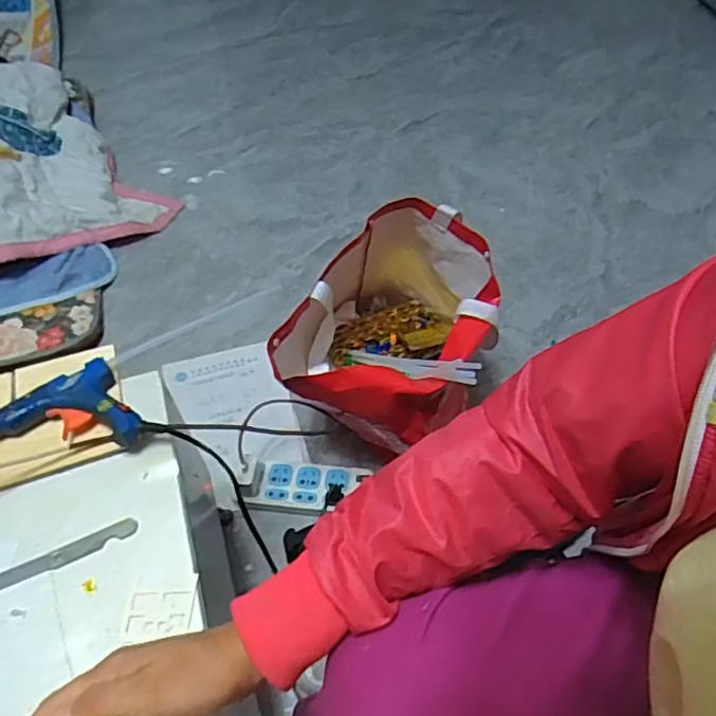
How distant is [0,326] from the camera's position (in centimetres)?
102.2

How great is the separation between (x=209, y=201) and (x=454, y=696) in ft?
3.500

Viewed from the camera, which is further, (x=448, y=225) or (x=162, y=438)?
(x=448, y=225)

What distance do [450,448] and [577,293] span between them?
82.8 centimetres

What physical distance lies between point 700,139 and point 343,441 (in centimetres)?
114.9

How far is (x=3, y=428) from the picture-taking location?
545 mm

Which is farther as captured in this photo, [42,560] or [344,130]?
[344,130]

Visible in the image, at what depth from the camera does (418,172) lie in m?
1.264

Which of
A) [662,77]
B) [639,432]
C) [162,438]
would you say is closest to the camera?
[639,432]

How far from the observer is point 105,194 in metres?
1.166

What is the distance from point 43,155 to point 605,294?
111.9cm

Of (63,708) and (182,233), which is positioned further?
(182,233)

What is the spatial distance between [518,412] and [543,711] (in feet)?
0.557

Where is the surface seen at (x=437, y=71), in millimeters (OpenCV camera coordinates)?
(205, -740, 1499)

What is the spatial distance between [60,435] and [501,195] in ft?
3.223

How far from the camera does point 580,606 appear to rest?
39.4 centimetres

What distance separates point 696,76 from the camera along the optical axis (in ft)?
4.988

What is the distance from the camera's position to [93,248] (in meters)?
1.119

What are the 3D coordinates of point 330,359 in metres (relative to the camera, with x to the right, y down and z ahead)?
(-0.041, 0.000, 0.927)

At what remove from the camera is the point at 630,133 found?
1.379 m

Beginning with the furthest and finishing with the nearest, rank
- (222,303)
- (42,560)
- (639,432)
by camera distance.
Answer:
(222,303) → (42,560) → (639,432)

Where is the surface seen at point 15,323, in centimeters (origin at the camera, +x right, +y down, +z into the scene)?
(-56.4, -6.0, 102.6)

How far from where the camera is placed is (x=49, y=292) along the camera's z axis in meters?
1.069
